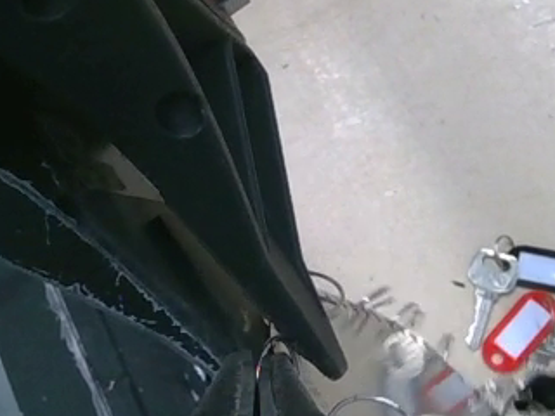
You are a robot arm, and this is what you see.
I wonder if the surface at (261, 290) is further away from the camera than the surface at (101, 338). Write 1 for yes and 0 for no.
0
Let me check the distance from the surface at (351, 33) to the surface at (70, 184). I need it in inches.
13.5
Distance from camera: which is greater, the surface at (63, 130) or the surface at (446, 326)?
surface at (446, 326)
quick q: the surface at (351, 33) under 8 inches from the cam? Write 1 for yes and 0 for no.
0
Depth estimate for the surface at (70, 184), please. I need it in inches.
5.4
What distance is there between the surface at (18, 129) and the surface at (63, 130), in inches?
0.6
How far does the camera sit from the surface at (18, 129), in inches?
5.2
